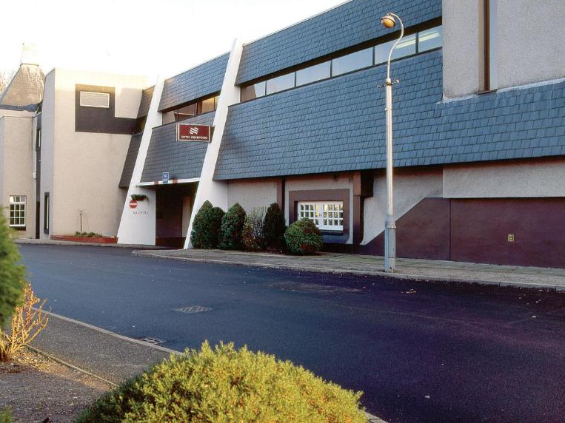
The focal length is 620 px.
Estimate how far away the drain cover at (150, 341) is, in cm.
867.6
